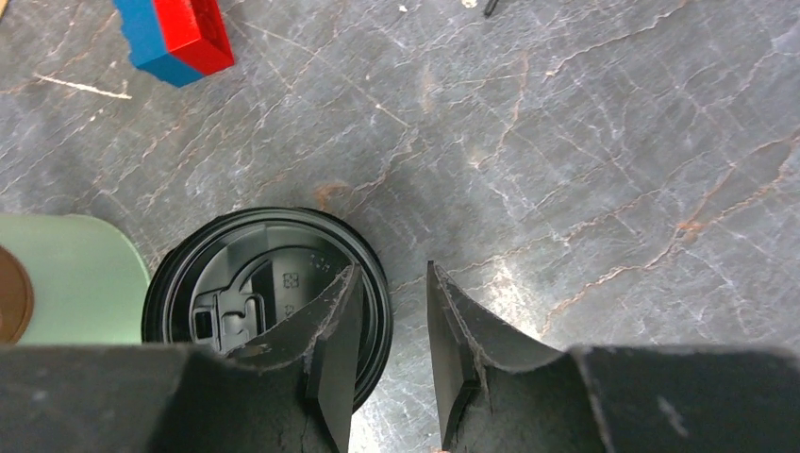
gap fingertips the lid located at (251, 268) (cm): 5.9
